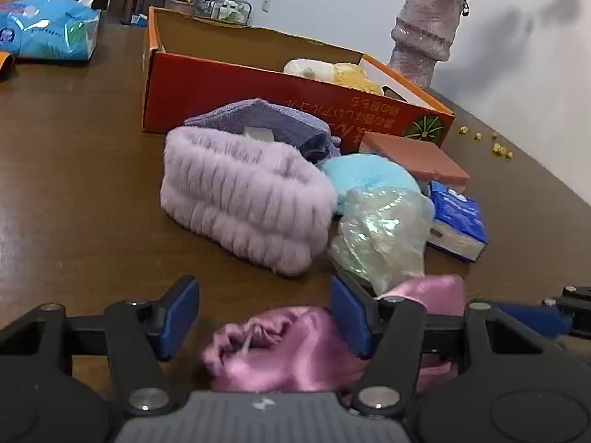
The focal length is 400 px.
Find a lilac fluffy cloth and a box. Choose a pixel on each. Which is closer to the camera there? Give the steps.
Lilac fluffy cloth: at (251, 195), depth ≈ 20.2 cm
Box: at (201, 67), depth ≈ 29.8 cm
Depths: 20.2 < 29.8
Answer: lilac fluffy cloth
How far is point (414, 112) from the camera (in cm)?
38.1
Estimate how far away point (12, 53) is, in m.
0.366
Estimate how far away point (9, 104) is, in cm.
29.6
